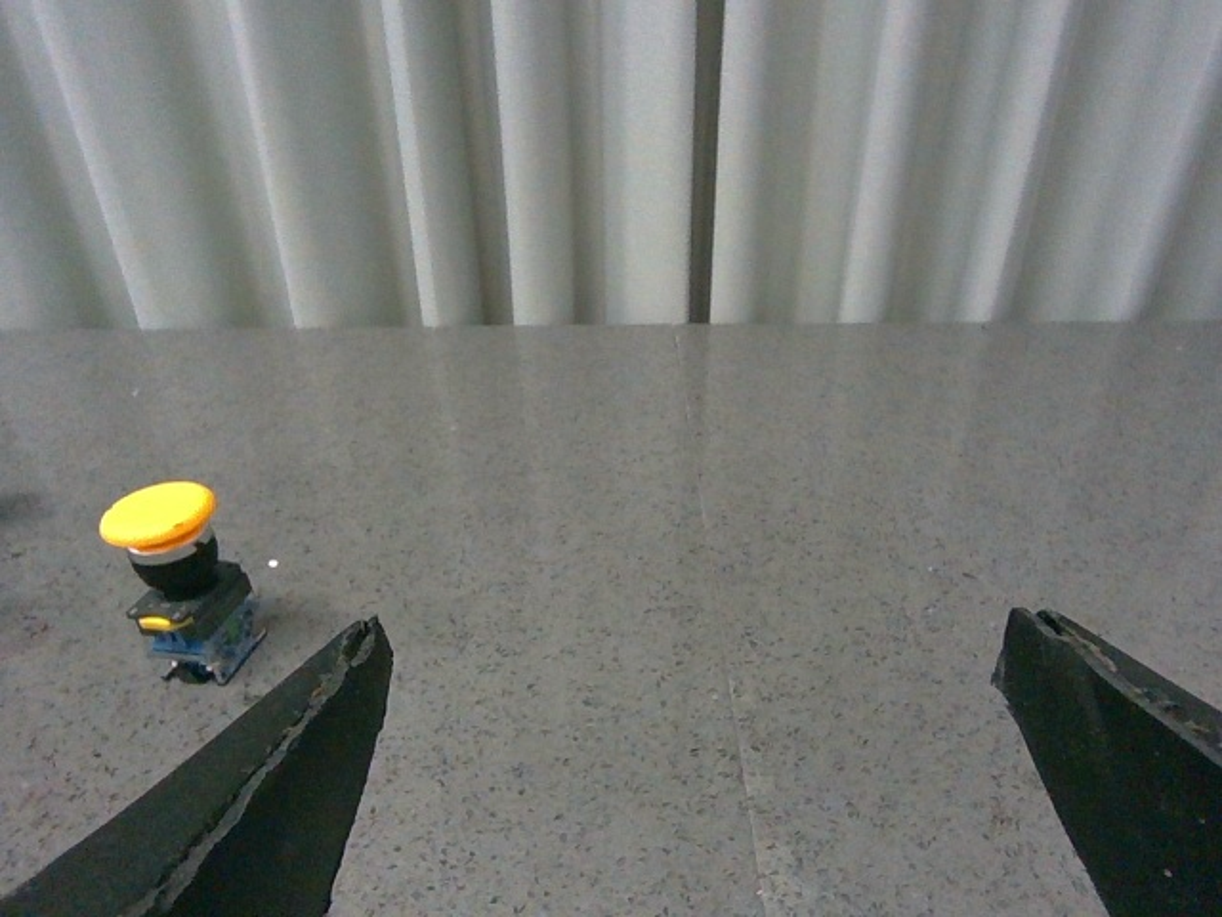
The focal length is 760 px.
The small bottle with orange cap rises 7.8 cm from the table.
